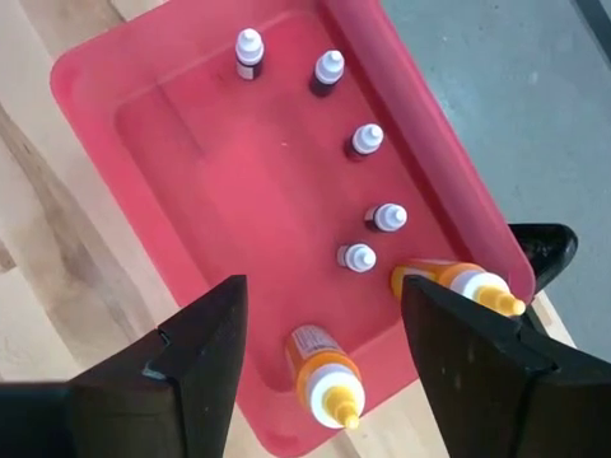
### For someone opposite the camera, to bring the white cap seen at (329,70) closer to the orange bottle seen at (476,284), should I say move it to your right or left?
left

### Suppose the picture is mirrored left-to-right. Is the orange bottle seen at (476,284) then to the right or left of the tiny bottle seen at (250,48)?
left

